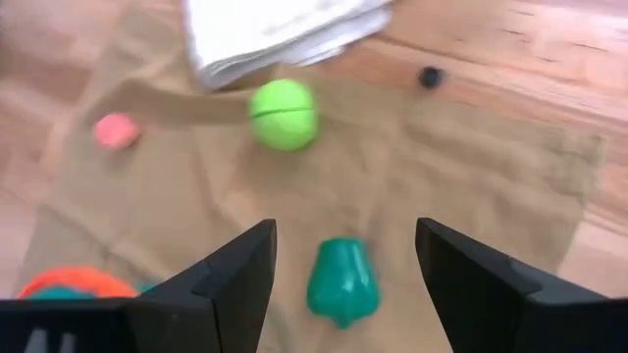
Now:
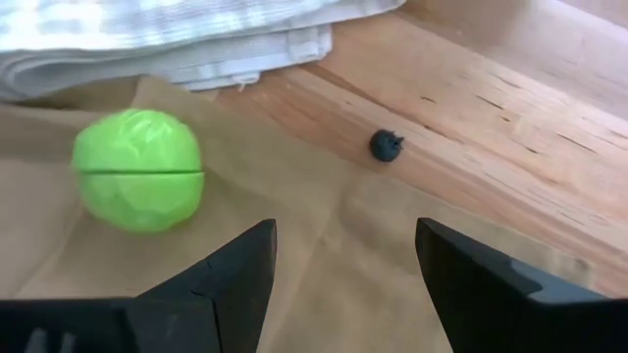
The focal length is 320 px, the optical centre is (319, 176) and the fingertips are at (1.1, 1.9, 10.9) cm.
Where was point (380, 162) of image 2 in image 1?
[428, 89]
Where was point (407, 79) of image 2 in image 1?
[444, 29]
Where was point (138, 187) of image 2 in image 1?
[284, 119]
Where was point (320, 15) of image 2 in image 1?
[375, 1]
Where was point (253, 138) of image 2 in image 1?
[344, 88]
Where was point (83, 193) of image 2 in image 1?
[254, 129]
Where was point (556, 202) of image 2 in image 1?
[572, 95]
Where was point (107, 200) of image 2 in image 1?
[268, 128]
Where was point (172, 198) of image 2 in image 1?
[302, 124]
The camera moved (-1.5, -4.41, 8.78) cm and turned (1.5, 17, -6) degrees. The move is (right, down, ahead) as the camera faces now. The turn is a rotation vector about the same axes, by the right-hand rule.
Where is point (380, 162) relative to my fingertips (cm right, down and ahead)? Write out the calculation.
In image 1: (428, 89)
Lens distortion: small
With the camera's turn undone = (428, 89) rotated by (-1.5, -17, 6) degrees = (336, 109)
Parallax in y = 109 - 162 = -53 px
Pixels from centre = 109 - 176 = -67 px
Depth = (focal length * move down - pixels from centre * move ahead) / parallax = (320 * (-4.41) - (-67) * 8.78) / (-53) = (-1411.2 - (-588.26)) / (-53) = -822.94 / (-53) = 15.5 cm
Right of the camera = (x - centre x) * depth / focal length = (380 - 319) * 15.5 / 320 = 3.0 cm
Down from the camera = (y - centre y) * depth / focal length = (162 - 176) * 15.5 / 320 = -0.7 cm
Offset = (right, down, depth) - fingertips = (3.0, -0.7, 15.5) - (1.1, 1.9, 10.9) = (1.9, -2.6, 4.6) cm
Between the fingers? no
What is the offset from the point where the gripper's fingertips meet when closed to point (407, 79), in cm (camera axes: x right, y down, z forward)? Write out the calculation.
In image 1: (444, 29)
Lens distortion: small
With the camera's turn undone = (444, 29) rotated by (-1.5, -17, 6) degrees = (355, 57)
Parallax in x = 355 - 407 = -52 px
Pixels from centre = 355 - 319 = 36 px
Depth = (focal length * move right - pixels from centre * move ahead) / parallax = (320 * (-1.5) - 36 * 8.78) / (-52) = (-480 - 316.08) / (-52) = -796.08 / (-52) = 15.3 cm
Right of the camera = (x - centre x) * depth / focal length = (407 - 319) * 15.3 / 320 = 4.2 cm
Down from the camera = (y - centre y) * depth / focal length = (79 - 176) * 15.3 / 320 = -4.6 cm
Offset = (right, down, depth) - fingertips = (4.2, -4.6, 15.3) - (1.1, 1.9, 10.9) = (3.1, -6.5, 4.4) cm
Between the fingers? no
